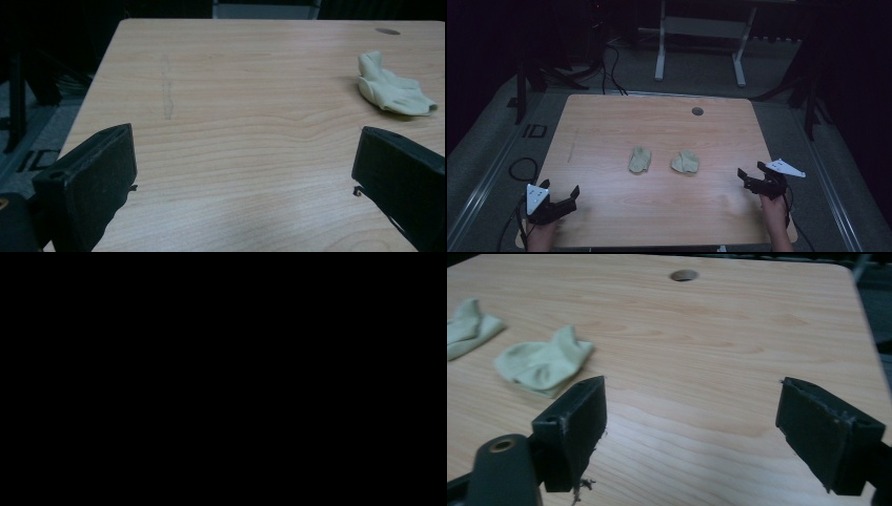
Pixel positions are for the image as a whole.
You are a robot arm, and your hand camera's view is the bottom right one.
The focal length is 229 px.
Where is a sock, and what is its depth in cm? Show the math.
Position in the image: (545, 365)
Edges: (519, 384), (573, 327)
Apparent size = √((573 − 519)² + (384 − 327)²) = 79 px
True size ≈ 8.4 cm
Distance = focal length × true size / apparent size = 229 × 8.4 / 79 = 24.3 cm
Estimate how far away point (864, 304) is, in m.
1.48
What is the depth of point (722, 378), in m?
0.22
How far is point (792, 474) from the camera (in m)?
0.16
